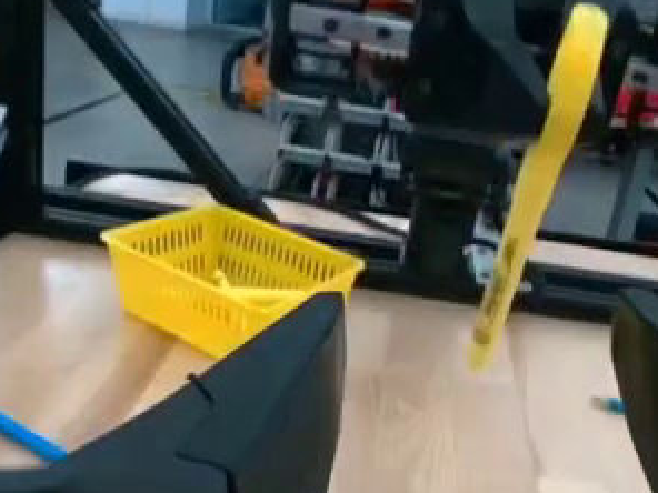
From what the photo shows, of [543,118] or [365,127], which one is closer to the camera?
[543,118]

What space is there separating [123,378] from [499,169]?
1.045 ft

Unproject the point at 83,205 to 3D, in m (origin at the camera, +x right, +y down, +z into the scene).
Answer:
(-0.216, -0.038, 0.661)

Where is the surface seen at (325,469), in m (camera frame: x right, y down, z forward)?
(0.000, 0.028, 0.093)

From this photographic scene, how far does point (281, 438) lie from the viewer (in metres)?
0.07

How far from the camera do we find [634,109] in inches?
11.05

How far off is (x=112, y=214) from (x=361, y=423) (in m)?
0.33

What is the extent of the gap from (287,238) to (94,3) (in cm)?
23.6

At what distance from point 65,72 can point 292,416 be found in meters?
4.52

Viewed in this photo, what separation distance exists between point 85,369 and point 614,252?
0.57 m

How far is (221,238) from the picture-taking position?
58.2 centimetres

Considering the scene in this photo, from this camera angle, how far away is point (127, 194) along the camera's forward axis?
0.73m

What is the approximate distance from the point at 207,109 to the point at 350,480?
379.4cm

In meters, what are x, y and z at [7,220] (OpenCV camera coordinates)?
(-0.265, -0.023, 0.628)

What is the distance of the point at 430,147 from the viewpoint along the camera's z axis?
55.7cm

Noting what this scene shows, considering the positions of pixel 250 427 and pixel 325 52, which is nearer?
pixel 250 427

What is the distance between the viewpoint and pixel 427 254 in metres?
0.61

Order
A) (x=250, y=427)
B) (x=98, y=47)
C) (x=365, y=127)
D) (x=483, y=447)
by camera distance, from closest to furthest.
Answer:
(x=250, y=427), (x=483, y=447), (x=98, y=47), (x=365, y=127)

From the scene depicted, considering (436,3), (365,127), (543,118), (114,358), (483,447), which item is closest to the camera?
(543,118)

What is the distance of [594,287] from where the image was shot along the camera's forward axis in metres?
0.62

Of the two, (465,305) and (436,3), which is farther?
(465,305)

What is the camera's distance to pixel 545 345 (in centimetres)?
55.0

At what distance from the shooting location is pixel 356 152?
2.28m
